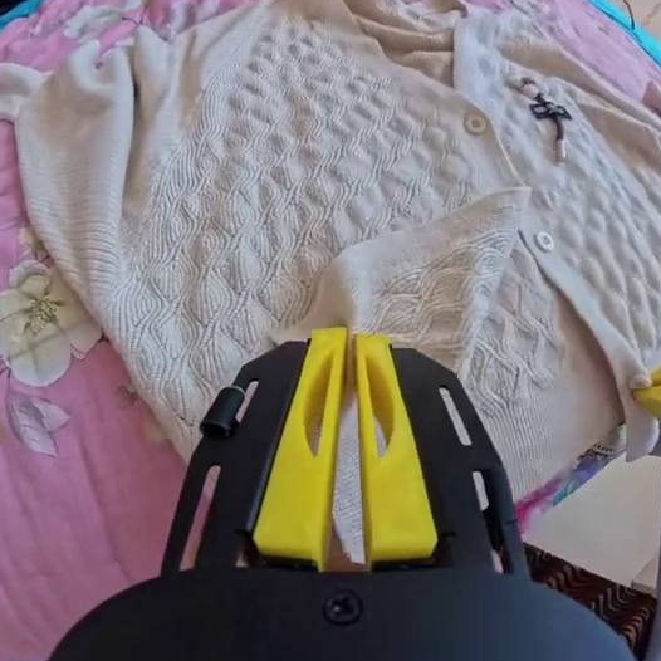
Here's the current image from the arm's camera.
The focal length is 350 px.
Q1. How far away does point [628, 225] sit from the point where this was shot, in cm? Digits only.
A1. 26.3

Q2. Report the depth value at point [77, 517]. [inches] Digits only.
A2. 6.9

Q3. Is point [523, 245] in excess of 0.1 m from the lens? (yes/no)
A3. Yes.

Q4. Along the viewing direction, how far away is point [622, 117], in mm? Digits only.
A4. 291

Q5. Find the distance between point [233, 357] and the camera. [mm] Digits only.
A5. 210

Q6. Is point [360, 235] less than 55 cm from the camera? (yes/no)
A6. Yes.

